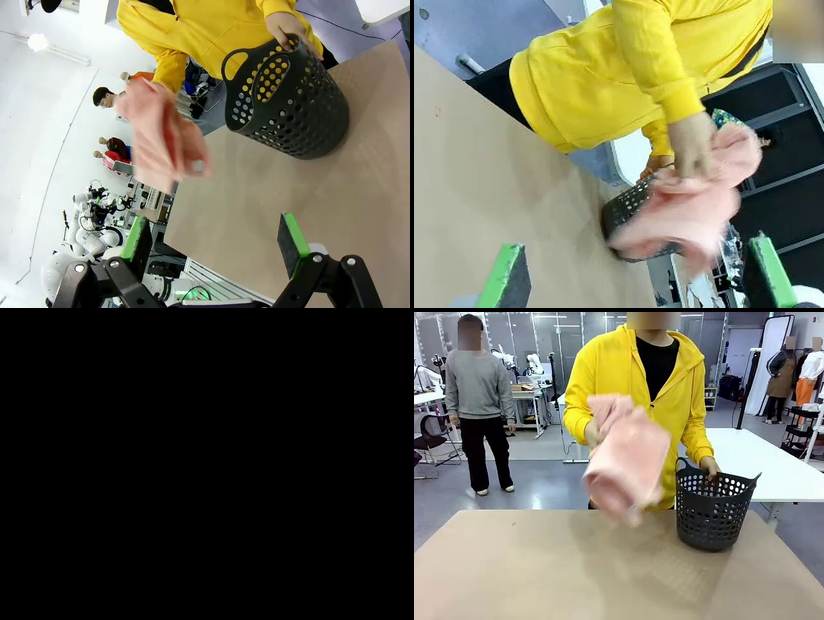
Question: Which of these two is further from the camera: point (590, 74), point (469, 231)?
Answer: point (590, 74)

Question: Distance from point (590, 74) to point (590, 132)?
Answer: about 16.0 centimetres

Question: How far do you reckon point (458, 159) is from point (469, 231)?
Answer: about 11.8 centimetres

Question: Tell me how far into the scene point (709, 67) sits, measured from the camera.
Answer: about 88.6 centimetres

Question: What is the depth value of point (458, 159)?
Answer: about 61.4 centimetres

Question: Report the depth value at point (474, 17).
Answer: about 242.7 centimetres

